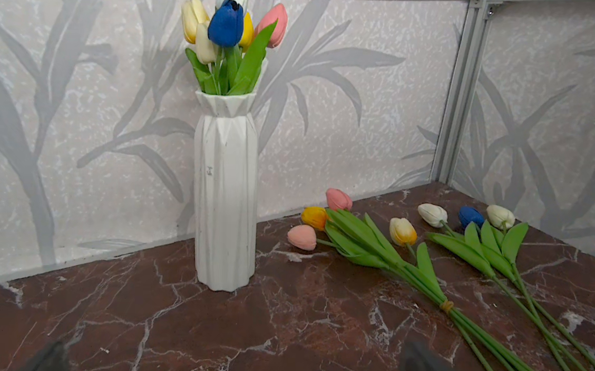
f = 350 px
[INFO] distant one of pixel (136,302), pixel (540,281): Pixel (540,281)
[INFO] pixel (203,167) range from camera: 401 millimeters
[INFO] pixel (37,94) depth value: 402 millimeters
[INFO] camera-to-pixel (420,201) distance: 757 millimeters
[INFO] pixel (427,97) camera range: 803 millimeters
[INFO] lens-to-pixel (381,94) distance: 732 millimeters
